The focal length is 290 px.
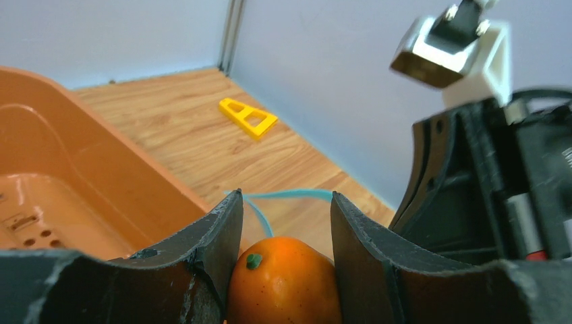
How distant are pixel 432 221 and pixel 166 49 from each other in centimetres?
69.2

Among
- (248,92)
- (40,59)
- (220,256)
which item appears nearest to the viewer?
(220,256)

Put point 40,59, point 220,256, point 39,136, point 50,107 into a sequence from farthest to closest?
point 40,59 > point 39,136 > point 50,107 > point 220,256

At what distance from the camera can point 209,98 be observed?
2.222ft

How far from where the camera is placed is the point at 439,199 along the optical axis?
16.2cm

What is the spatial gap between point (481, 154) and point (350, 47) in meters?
0.519

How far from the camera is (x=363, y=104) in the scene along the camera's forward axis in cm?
63.9

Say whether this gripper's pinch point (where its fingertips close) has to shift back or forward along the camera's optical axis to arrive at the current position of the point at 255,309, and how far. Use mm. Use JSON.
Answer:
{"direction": "back", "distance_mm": 51}

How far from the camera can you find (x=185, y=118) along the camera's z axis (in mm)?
597

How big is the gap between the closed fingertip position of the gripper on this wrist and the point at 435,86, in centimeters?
12.0

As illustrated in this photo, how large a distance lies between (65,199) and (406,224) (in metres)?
0.412

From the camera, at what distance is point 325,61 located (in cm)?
65.4

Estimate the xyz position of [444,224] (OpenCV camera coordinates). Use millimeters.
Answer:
(86, 34, 163)

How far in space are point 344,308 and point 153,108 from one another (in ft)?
1.926

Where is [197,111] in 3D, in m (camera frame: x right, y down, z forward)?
(-0.201, -0.114, 0.627)

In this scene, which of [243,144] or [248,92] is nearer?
[243,144]

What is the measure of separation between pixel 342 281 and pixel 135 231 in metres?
0.300

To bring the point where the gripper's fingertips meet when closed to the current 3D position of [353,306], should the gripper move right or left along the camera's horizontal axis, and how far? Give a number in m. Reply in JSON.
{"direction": "right", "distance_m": 0.022}

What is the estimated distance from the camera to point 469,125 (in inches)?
5.88

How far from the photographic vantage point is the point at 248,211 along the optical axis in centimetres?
48.0

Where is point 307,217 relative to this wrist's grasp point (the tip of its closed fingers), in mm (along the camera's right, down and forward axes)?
(31, 74, 364)

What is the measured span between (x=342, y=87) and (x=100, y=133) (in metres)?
0.494

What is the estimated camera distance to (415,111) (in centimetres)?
57.8

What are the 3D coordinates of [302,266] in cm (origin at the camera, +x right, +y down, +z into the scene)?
(0.4, 3.8, 10.8)

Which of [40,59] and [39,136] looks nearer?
[39,136]

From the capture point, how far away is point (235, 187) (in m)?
0.509

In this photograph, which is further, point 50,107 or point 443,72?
point 50,107
